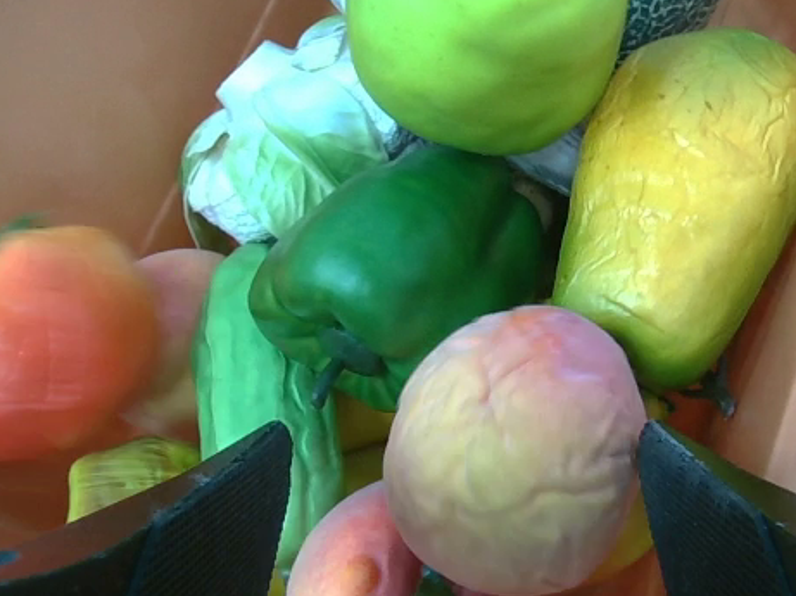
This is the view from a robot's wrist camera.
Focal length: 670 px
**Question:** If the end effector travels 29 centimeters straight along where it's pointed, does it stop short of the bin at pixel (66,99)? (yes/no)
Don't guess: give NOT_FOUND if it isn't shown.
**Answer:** no

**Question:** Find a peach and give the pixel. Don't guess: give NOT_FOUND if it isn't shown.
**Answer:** (513,444)

